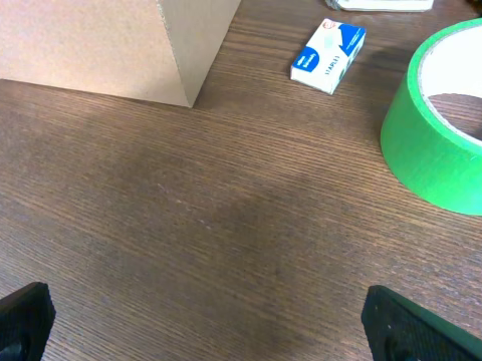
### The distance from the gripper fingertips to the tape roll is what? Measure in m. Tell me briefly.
It measures 0.137 m.

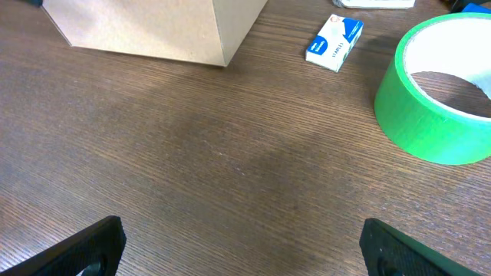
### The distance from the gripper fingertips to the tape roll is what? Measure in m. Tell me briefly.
It measures 0.137 m.

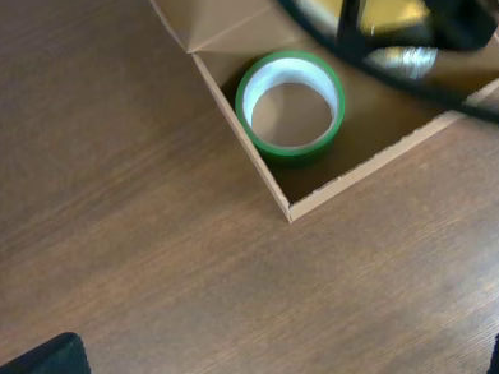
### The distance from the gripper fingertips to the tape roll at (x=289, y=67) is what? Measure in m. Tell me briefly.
It measures 0.308 m.

